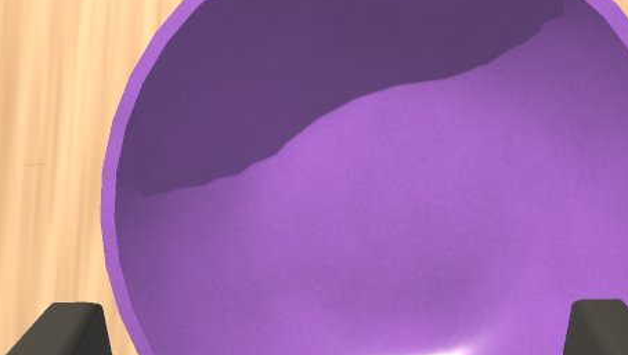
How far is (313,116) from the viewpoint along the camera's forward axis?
0.530ft

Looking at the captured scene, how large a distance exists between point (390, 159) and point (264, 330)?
4.5cm

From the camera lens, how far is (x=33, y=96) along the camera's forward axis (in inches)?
7.16

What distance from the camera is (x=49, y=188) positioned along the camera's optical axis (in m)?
0.182

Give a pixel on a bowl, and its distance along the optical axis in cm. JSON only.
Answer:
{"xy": [393, 205], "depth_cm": 15.8}

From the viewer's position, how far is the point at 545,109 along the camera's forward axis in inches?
5.72

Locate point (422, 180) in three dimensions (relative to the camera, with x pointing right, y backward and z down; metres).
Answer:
(0.023, -0.156, 0.001)

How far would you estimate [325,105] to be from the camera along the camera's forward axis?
161 millimetres

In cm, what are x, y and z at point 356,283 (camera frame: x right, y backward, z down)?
(0.9, -16.0, 2.3)

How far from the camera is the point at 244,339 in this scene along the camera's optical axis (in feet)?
0.514

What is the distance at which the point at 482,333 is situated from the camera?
15.2 cm

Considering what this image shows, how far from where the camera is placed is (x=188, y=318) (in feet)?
0.502
